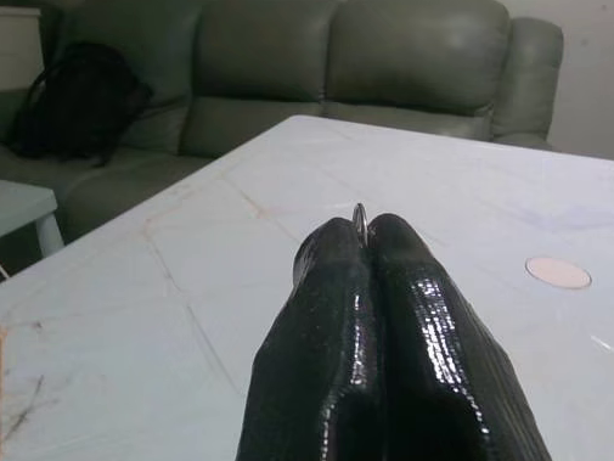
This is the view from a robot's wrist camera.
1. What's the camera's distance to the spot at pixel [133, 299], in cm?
33 centimeters
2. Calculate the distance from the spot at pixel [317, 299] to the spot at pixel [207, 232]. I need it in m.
0.37 meters
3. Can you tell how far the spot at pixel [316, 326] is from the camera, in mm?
64 millimeters
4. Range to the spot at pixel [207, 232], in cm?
43 centimeters
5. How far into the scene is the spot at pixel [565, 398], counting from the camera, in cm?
27 centimeters
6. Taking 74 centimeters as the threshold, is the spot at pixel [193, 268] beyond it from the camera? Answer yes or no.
No
